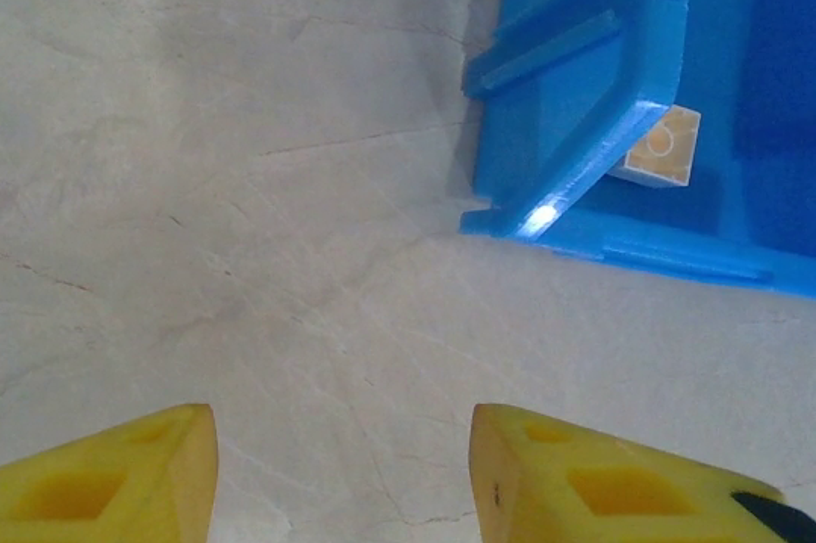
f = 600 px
Does the cream brick at pixel [662, 142] lie left or right of the jaws?
=> right
Along the approach direction, how far is the cream brick at pixel [662, 142] past the fingertips? No need to be exact.
=> 163 mm
